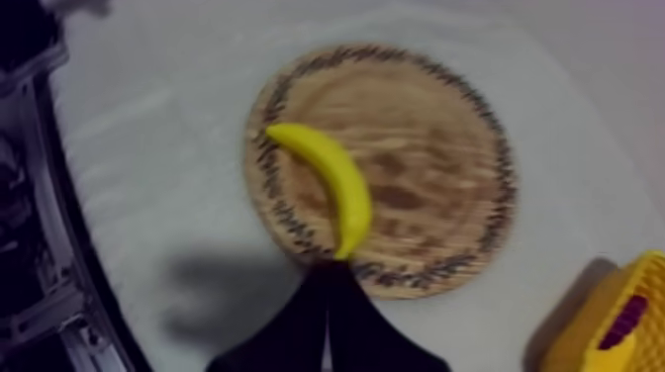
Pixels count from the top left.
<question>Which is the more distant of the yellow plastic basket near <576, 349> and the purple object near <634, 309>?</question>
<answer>The purple object lies farther out.</answer>
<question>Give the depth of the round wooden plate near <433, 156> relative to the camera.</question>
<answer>Roughly 412 mm.</answer>
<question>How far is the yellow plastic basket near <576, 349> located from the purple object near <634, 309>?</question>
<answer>approx 140 mm</answer>
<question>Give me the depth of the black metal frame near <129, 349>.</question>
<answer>Somewhere near 284 mm.</answer>
